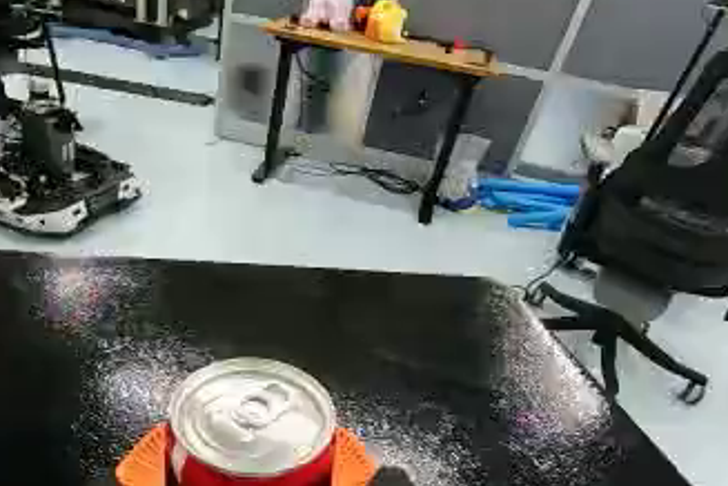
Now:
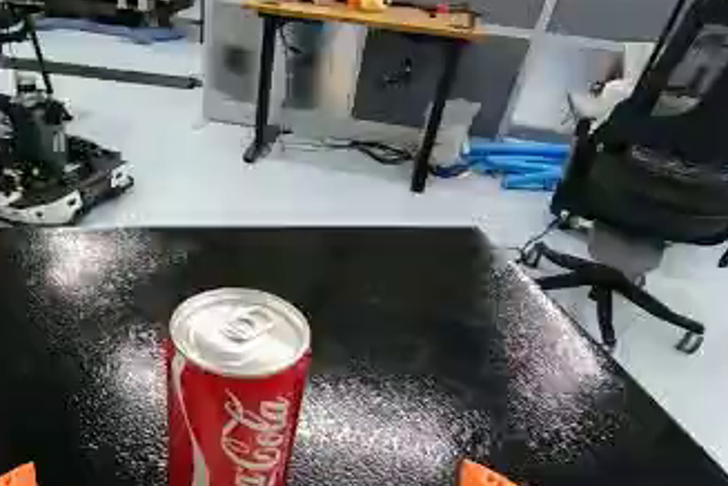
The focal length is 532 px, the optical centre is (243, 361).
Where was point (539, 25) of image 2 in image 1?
[553, 67]
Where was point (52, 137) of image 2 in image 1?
[61, 145]
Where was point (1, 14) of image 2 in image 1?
[19, 20]
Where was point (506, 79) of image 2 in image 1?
[518, 117]
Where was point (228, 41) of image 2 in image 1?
[244, 61]
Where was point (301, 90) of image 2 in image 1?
[314, 114]
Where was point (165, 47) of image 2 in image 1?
[181, 63]
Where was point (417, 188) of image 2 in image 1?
[423, 219]
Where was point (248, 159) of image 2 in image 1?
[256, 179]
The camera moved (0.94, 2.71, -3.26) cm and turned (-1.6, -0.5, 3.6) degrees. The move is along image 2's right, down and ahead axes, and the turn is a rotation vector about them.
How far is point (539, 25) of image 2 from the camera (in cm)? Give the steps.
In image 1: (553, 67)
Lens distortion: small
Corrected for the turn = (553, 67) rotated by (1.6, 0.5, -3.6) degrees = (544, 26)
Shift in x = 544 - 539 = 5 px, too small to triangulate
Depth ≈ 255.9 cm
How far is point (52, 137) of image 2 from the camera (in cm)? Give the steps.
In image 1: (61, 145)
Lens distortion: small
Corrected for the turn = (61, 145) rotated by (1.6, 0.5, -3.6) degrees = (50, 140)
Shift in y = 140 - 137 = 3 px, too small to triangulate
Depth ≈ 206.9 cm
